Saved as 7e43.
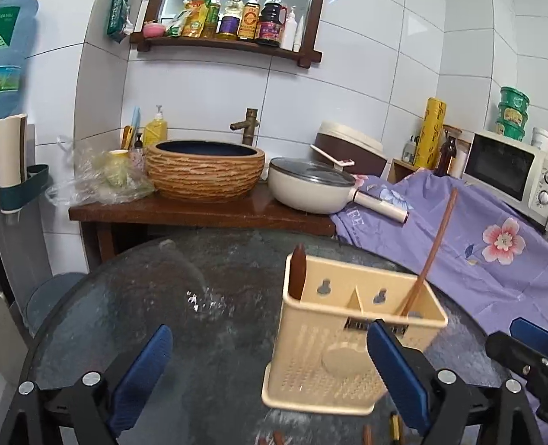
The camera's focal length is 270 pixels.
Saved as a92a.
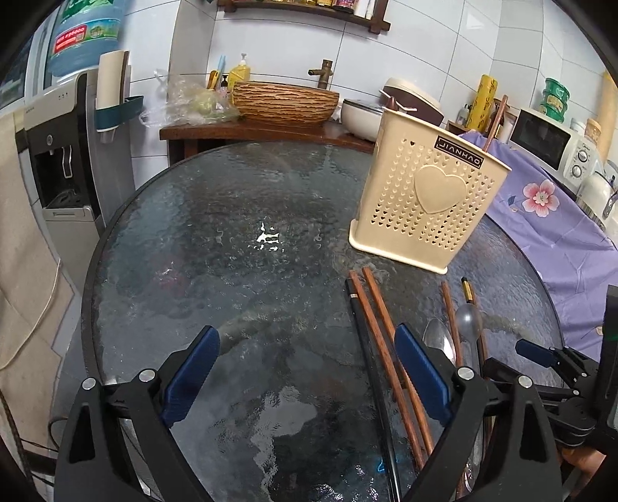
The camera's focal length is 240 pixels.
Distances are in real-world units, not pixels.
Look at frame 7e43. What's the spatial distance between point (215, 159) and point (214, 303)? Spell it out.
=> sixteen inches
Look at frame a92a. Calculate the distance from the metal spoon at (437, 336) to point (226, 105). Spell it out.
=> thirty-two inches
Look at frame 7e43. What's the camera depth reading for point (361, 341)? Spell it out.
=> seven inches
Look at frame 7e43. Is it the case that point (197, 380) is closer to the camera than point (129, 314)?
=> yes
